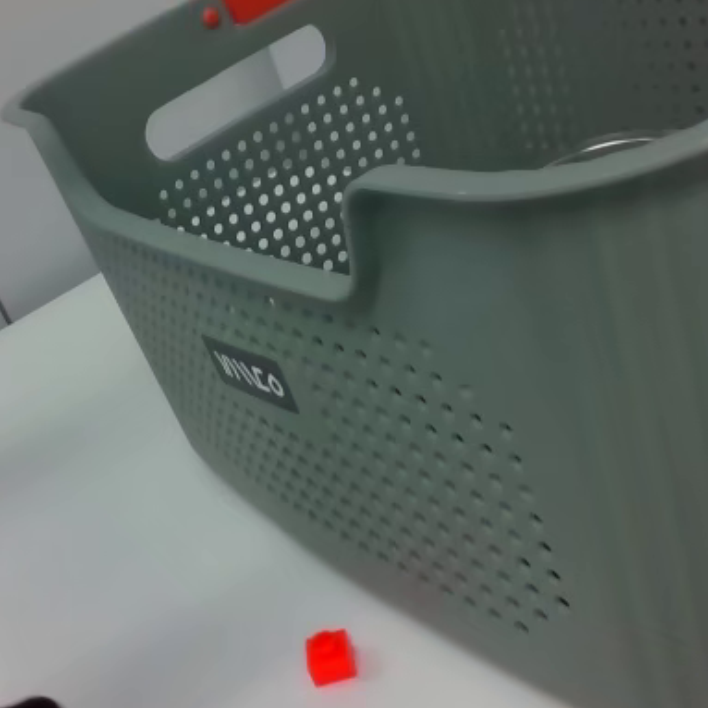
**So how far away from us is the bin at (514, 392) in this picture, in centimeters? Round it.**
It's about 27 cm away.

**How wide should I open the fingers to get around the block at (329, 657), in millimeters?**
18 mm

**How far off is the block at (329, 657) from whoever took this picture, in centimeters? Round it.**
Maybe 40 cm.

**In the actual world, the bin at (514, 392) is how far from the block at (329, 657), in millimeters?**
165 mm or so.

